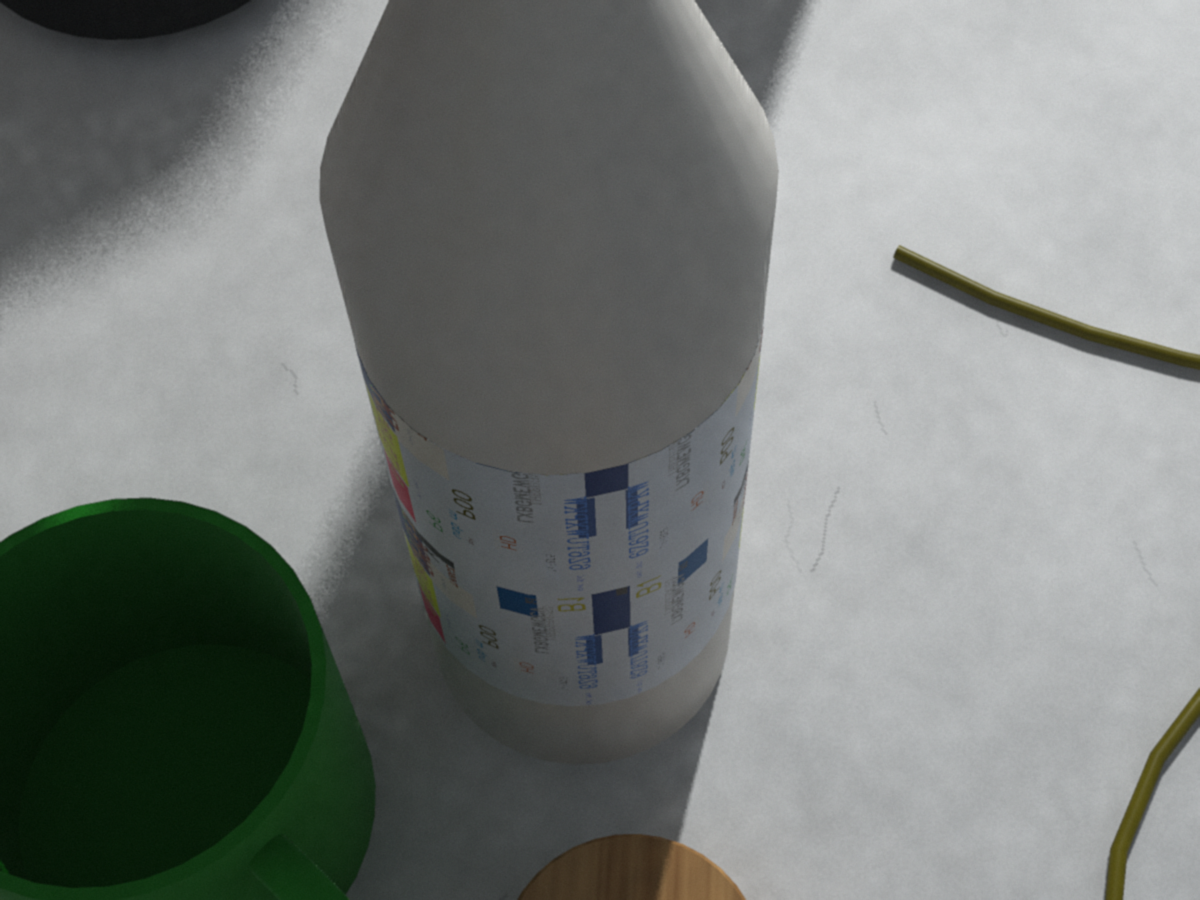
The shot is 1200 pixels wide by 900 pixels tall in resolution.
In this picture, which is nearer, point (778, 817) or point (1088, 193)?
point (778, 817)

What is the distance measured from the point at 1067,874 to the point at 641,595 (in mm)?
141

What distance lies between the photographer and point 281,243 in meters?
0.518

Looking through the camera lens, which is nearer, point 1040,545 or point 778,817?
point 778,817

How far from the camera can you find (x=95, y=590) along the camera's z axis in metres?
0.415

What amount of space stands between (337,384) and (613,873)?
0.542 feet

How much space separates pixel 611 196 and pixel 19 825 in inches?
10.04

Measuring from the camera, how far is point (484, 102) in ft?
0.822

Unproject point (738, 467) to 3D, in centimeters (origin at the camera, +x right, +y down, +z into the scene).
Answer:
(2.7, 0.3, 35.1)

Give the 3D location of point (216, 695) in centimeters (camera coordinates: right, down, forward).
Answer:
(-9.6, 6.1, 44.5)

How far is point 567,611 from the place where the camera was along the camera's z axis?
0.358 metres

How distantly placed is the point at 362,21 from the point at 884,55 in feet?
0.534

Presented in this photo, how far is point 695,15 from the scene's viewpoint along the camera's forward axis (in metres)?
0.267

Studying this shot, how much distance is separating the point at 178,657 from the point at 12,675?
0.157 feet

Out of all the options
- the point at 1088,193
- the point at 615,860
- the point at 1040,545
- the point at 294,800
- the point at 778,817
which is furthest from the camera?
the point at 1088,193

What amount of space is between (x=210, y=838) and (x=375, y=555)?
0.084 metres

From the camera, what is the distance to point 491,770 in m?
0.439

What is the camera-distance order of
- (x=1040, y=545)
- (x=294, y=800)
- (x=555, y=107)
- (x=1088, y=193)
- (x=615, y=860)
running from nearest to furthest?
1. (x=555, y=107)
2. (x=294, y=800)
3. (x=615, y=860)
4. (x=1040, y=545)
5. (x=1088, y=193)

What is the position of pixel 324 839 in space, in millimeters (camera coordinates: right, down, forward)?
(-60, 85, 391)

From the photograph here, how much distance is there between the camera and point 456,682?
1.408 ft

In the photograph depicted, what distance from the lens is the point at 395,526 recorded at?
47.2 centimetres

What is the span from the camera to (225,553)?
39.8 cm
